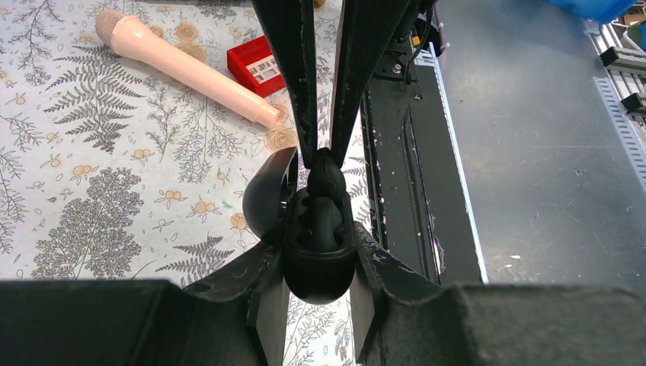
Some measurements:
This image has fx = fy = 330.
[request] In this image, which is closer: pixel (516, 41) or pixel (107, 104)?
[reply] pixel (107, 104)
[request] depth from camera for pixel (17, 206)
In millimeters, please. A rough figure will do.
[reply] 319
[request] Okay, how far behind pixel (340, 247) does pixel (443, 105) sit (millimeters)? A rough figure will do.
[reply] 396
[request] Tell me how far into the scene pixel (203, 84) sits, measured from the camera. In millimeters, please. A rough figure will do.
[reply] 389
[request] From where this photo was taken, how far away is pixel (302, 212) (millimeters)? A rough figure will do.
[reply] 118
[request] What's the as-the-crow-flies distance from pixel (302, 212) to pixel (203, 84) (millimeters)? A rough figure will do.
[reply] 331
